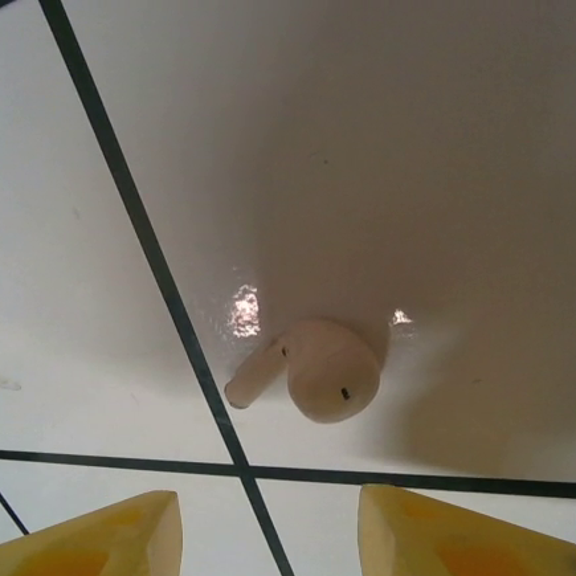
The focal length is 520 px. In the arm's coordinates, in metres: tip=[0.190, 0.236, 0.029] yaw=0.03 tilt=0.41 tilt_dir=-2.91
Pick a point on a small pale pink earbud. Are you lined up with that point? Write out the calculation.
Small pale pink earbud: at (319, 368)
Spot straight below the gripper: (302, 446)
Error right in the image ≈ 0.006 m
Error up in the image ≈ 0.026 m
Image right, in the arm's axes = (cos(yaw), sin(yaw)) = (cos(0.03), sin(0.03)) = (1.000, 0.030)
Image up, in the arm's axes = (-sin(yaw), cos(yaw)) = (-0.030, 1.000)
Move = error right * image right + error up * image up = 0.006 * (1.000, 0.030) + 0.026 * (-0.030, 1.000) = (0.005, 0.026) m
New position = tip + move = (0.190, 0.236) + (0.005, 0.026) = (0.195, 0.262) m
Length of the move = sqrt(0.005^2 + 0.026^2) = 0.026 m
Lined up (within 0.02 m)? 0.026 >= 0.02, so no
